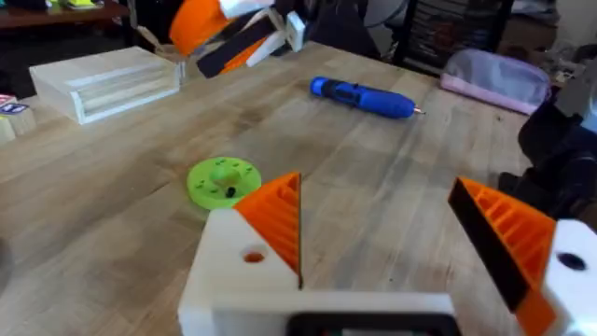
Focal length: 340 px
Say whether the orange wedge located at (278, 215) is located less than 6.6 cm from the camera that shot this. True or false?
False.
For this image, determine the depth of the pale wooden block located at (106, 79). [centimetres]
Approx. 54.4 cm.
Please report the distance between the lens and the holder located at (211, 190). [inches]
Approx. 15.9 in.
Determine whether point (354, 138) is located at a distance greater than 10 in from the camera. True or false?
True.
